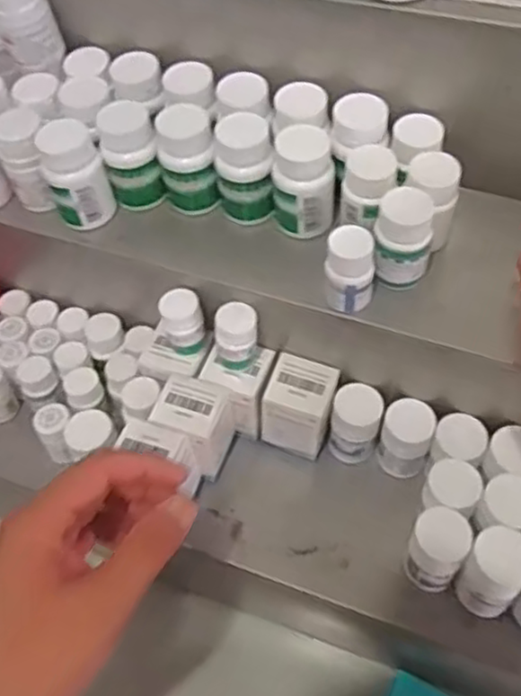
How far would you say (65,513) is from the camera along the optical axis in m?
0.335

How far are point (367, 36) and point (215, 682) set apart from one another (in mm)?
473

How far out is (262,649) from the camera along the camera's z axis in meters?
0.548

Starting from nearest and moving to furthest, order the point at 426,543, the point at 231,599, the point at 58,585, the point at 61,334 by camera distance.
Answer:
the point at 58,585 → the point at 426,543 → the point at 61,334 → the point at 231,599

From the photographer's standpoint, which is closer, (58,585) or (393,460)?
(58,585)

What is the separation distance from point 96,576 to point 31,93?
30.9 cm

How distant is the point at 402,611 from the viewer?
43.6 cm

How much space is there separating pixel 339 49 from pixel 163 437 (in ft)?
0.891

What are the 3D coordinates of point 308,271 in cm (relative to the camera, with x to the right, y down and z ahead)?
(3.2, -5.1, 45.0)

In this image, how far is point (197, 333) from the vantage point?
17.98 inches

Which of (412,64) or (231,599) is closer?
(412,64)

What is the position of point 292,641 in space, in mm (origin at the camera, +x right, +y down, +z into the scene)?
(25, 222, 548)

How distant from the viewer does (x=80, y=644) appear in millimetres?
320

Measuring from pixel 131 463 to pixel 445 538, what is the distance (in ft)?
0.613

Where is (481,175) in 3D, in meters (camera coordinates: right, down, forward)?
(0.140, -0.110, 0.428)

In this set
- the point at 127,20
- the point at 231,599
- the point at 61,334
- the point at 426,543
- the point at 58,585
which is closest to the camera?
the point at 58,585

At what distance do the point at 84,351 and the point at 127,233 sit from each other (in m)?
0.095

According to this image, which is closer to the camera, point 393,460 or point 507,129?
point 507,129

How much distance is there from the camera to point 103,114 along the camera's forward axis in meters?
0.427

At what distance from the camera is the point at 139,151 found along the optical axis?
1.426 feet

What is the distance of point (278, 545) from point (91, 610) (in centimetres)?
16.5

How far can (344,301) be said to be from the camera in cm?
40.5

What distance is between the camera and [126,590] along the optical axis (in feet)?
1.090
